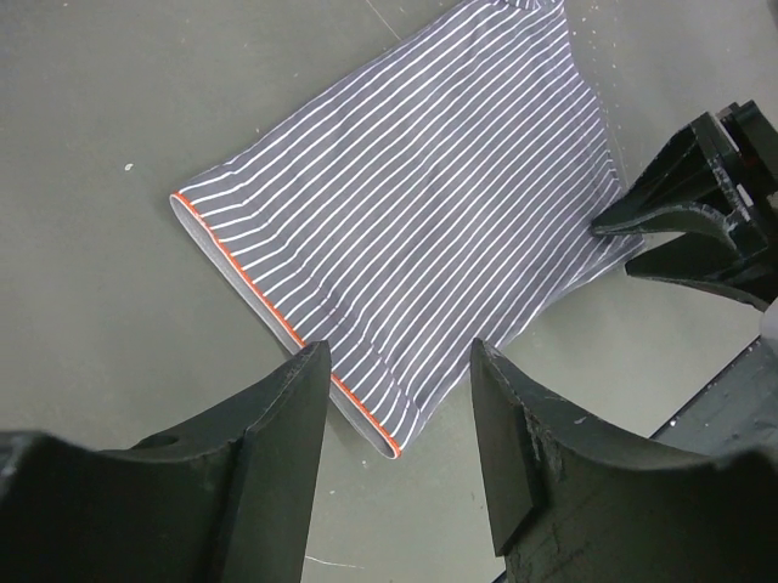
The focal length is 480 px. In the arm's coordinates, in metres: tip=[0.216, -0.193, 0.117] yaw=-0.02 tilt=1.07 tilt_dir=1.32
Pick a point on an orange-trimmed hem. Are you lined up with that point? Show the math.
Orange-trimmed hem: pixel (179, 197)
Going straight down, the gripper lands at: (325, 358)
Offset right in the image: about -0.073 m
Offset up in the image: about 0.072 m
Image right, in the arm's axes = (cos(yaw), sin(yaw)) = (cos(-0.02), sin(-0.02)) = (1.000, -0.020)
Image up, in the arm's axes = (-sin(yaw), cos(yaw)) = (0.020, 1.000)
Move = offset right * image right + offset up * image up = -0.073 * (1.000, -0.020) + 0.072 * (0.020, 1.000) = (-0.072, 0.073) m
Goal = tip + move = (0.216, -0.193) + (-0.072, 0.073) = (0.144, -0.120) m
Distance to move = sqrt((-0.072)^2 + 0.073^2) = 0.103 m
Lined up (within 0.02 m)? 0.103 >= 0.02, so no
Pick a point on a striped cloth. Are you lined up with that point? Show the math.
Striped cloth: pixel (406, 221)
Going straight down, the gripper lands at: (325, 358)
Offset right in the image: about 0.043 m
Offset up in the image: about 0.076 m
Image right, in the arm's axes = (cos(yaw), sin(yaw)) = (cos(-0.02), sin(-0.02)) = (1.000, -0.020)
Image up, in the arm's axes = (-sin(yaw), cos(yaw)) = (0.020, 1.000)
Move = offset right * image right + offset up * image up = 0.043 * (1.000, -0.020) + 0.076 * (0.020, 1.000) = (0.045, 0.075) m
Goal = tip + move = (0.216, -0.193) + (0.045, 0.075) = (0.261, -0.118) m
Distance to move = sqrt(0.045^2 + 0.075^2) = 0.087 m
Lined up (within 0.02 m)? 0.087 >= 0.02, so no
